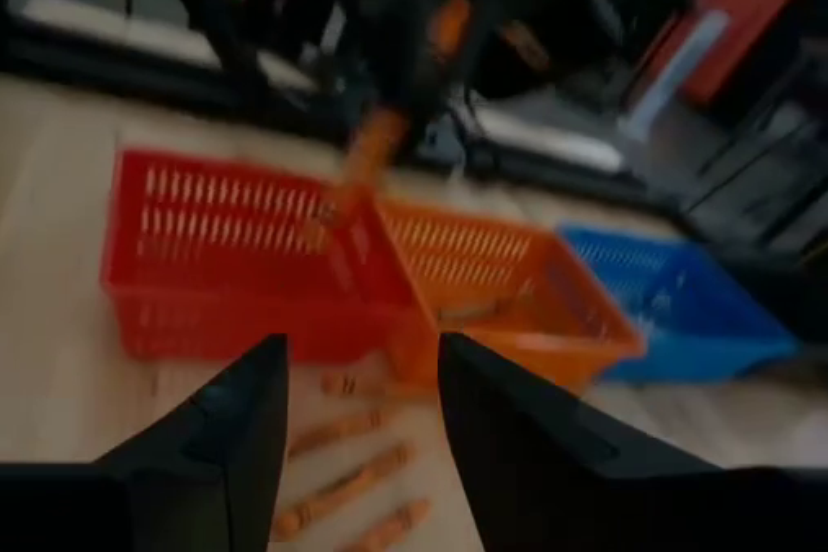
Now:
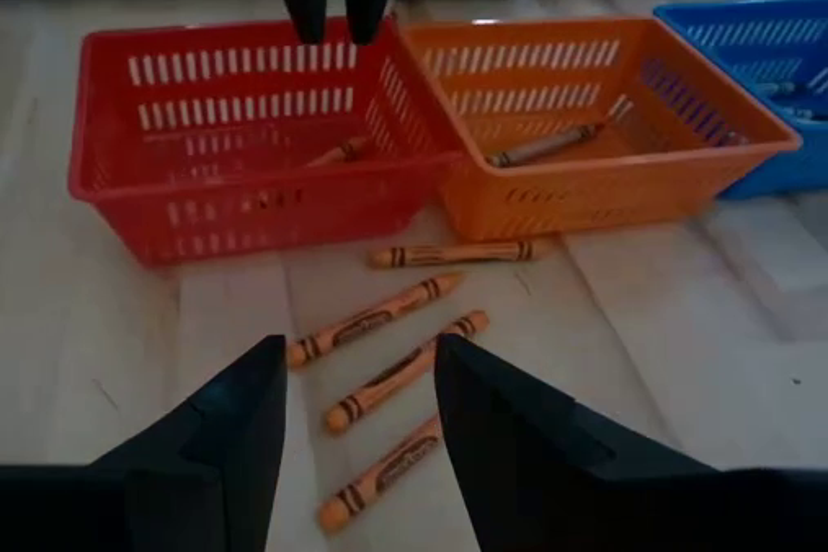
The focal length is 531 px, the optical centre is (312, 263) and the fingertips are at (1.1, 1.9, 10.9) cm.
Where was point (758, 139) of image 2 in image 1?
[619, 336]
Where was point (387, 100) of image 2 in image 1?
[355, 251]
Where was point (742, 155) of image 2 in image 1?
[607, 347]
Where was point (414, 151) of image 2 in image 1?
[372, 298]
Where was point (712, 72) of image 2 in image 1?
[589, 280]
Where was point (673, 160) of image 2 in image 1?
[561, 341]
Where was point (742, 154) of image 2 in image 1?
[607, 346]
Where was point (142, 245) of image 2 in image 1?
[136, 338]
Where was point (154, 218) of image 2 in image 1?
[158, 317]
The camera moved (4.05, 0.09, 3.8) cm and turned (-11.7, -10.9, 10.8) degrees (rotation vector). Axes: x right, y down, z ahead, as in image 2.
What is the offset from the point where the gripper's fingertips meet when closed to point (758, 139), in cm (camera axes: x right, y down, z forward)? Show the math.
In image 1: (619, 336)
Lens distortion: small, but the parallax is too slight for a reliable depth
Depth by eye: about 24.0 cm
Right of the camera: about 20.4 cm
Down from the camera: about -5.7 cm
From the fingertips = (right, down, depth) - fingertips = (20.4, -5.7, 24.0) - (1.1, 1.9, 10.9) = (19.3, -7.6, 13.1) cm
Would the fingertips close on that exact spot? no
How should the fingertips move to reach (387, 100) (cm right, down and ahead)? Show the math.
In image 1: (355, 251)
Lens distortion: small
With the camera's turn undone = (355, 251) rotated by (11.7, 10.9, -10.8) degrees = (448, 120)
Parallax in x = 448 - 387 = 61 px
Pixels from centre = 448 - 312 = 136 px
Depth = (focal length * move right - pixels from centre * move ahead) / parallax = (531 * 4.05 - 136 * 3.8) / 61 = (2150.55 - 516.8) / 61 = 1633.75 / 61 = 26.8 cm
Right of the camera = (x - centre x) * depth / focal length = (387 - 312) * 26.8 / 531 = 3.8 cm
Down from the camera = (y - centre y) * depth / focal length = (100 - 263) * 26.8 / 531 = -8.2 cm
From the fingertips = (right, down, depth) - fingertips = (3.8, -8.2, 26.8) - (1.1, 1.9, 10.9) = (2.7, -10.1, 15.9) cm
Would the fingertips close on that exact spot? no
